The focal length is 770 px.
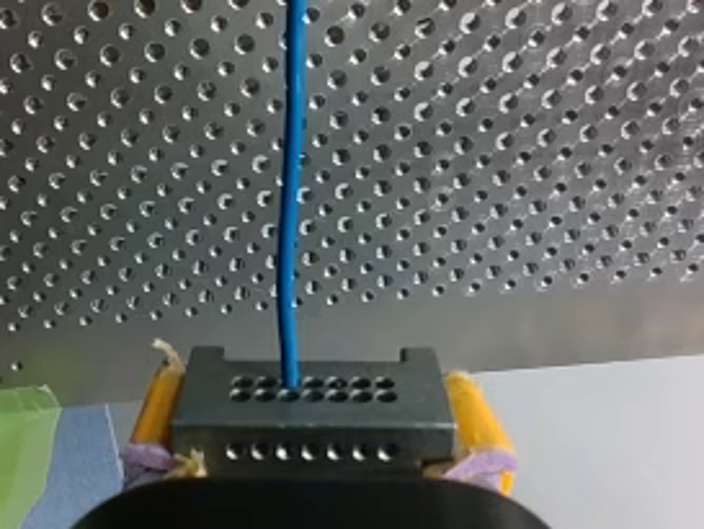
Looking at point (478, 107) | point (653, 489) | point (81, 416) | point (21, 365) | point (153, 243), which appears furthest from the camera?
point (653, 489)

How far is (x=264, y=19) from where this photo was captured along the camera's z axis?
0.345m

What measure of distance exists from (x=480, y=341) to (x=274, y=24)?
226 mm

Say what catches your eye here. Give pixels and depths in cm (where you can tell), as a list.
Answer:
- counter (591,143): 39.3 cm
- thin blue cable (295,143)

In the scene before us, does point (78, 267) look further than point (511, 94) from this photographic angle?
Yes

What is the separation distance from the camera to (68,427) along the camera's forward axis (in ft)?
1.830

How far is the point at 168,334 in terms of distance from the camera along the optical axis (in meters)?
0.442

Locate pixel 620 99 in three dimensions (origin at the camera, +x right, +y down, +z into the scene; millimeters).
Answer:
(127, -78, 381)

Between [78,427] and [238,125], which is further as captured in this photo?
[78,427]

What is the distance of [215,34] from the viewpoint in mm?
343

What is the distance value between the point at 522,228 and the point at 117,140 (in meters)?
0.213

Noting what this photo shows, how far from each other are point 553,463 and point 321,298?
0.380 m

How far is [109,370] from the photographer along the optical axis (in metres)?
0.456

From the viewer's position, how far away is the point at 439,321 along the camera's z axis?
1.494 feet

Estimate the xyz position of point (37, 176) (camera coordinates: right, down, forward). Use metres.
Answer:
(-0.155, -0.043, 0.375)

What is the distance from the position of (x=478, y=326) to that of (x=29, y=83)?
0.274 m

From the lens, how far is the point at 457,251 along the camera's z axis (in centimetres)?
42.6

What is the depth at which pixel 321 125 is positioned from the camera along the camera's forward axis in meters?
0.373
